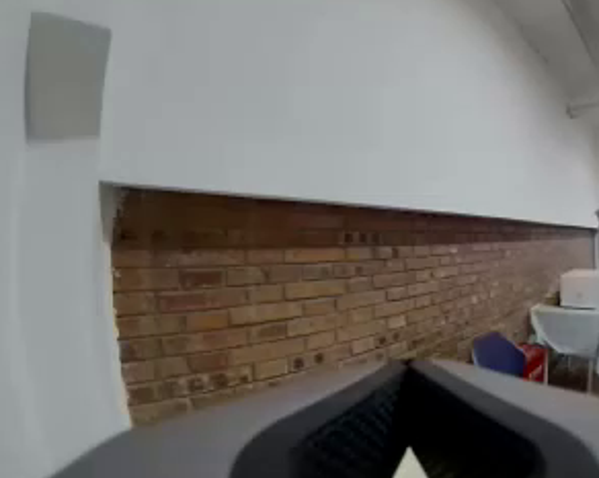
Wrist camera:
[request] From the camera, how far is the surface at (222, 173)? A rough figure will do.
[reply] 77 centimeters.
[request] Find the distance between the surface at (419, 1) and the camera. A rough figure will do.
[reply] 115 centimeters.
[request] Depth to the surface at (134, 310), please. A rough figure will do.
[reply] 80 centimeters.
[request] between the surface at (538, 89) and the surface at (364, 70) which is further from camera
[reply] The surface at (538, 89).
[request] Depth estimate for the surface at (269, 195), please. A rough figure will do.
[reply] 83 centimeters.
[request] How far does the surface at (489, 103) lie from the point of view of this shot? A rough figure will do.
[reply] 143 centimeters.
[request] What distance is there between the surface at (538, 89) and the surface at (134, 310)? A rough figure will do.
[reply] 302 centimeters.
